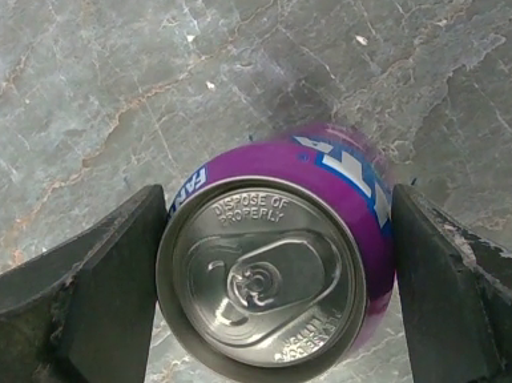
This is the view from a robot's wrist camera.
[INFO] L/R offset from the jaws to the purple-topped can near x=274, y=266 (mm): left by 1
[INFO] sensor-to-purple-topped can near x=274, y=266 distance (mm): 126
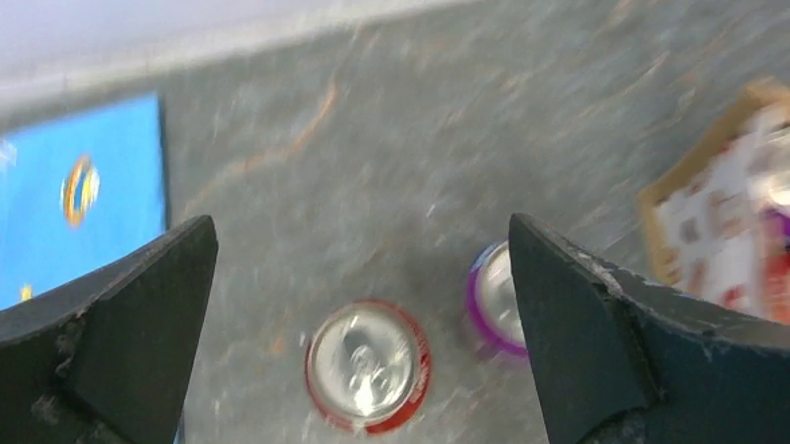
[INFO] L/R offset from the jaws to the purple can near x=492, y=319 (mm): right by 64
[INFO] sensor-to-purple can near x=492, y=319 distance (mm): 257
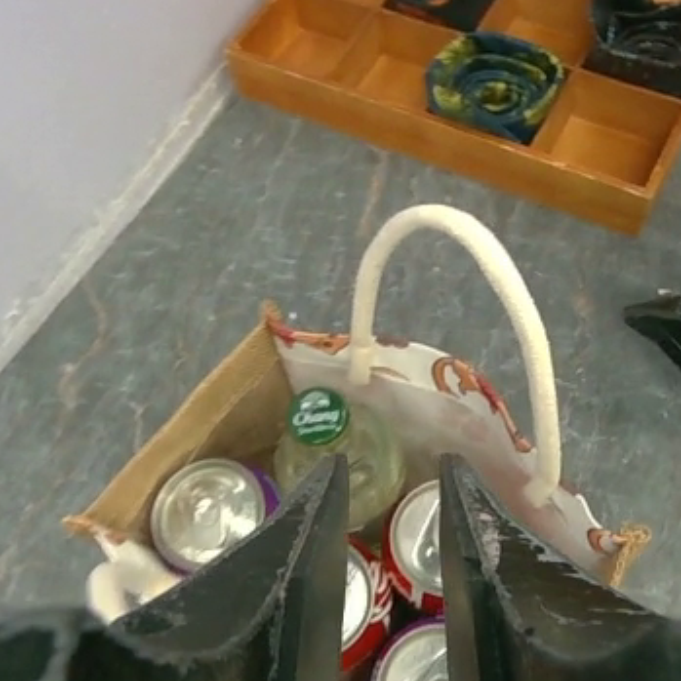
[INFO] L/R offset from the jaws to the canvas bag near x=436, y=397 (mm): right by 20
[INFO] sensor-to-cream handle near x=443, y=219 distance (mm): 261
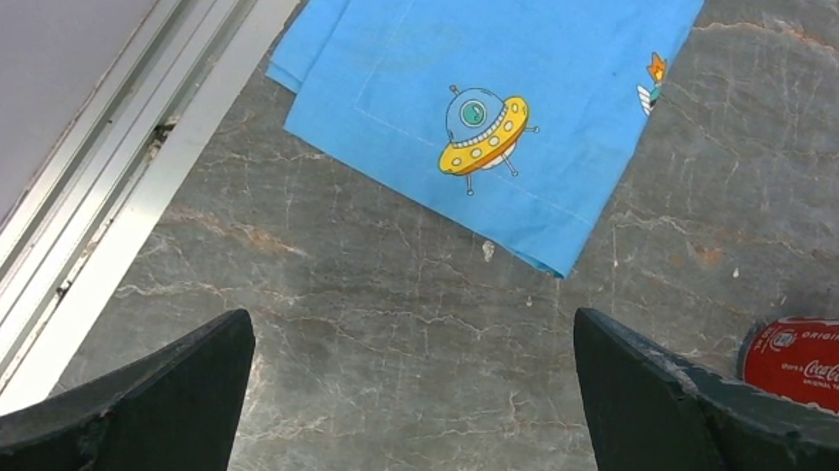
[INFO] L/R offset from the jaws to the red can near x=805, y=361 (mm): right by 188
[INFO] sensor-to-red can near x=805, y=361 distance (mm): 262
